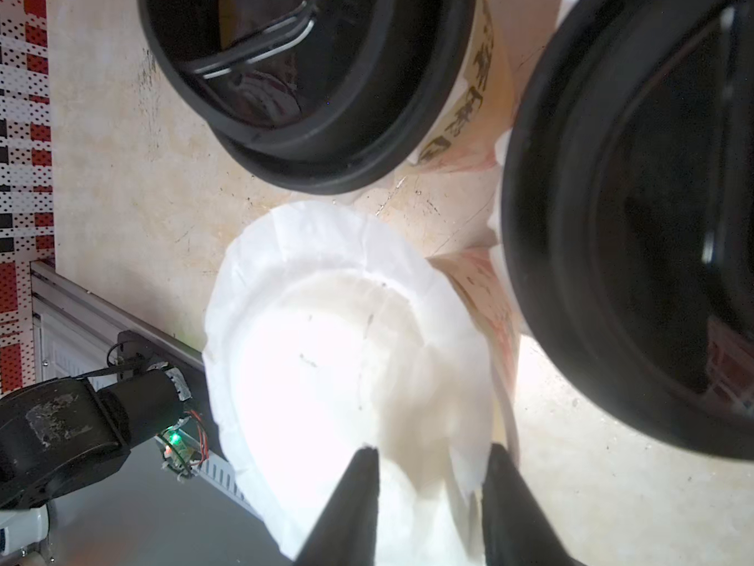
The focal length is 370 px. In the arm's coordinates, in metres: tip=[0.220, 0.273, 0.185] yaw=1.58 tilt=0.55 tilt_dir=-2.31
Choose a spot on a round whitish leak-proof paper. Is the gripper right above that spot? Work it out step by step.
Round whitish leak-proof paper: pixel (345, 342)
Going straight down, the gripper lands at: (533, 320)
Error right in the image: about -0.029 m
Error up in the image: about 0.028 m (measured parallel to the ground, though from here the point appears below the landing spot)
Image right, in the arm's axes = (cos(yaw), sin(yaw)) = (cos(1.58), sin(1.58)) = (-0.009, 1.000)
Image up, in the arm's axes = (-sin(yaw), cos(yaw)) = (-1.000, -0.009)
Move = error right * image right + error up * image up = -0.029 * (-0.009, 1.000) + 0.028 * (-1.000, -0.009) = (-0.028, -0.029) m
Goal = tip + move = (0.220, 0.273) + (-0.028, -0.029) = (0.192, 0.244) m
Length of the move = sqrt((-0.028)^2 + (-0.029)^2) = 0.040 m
Lined up (within 0.02 m)? 0.040 >= 0.02, so no
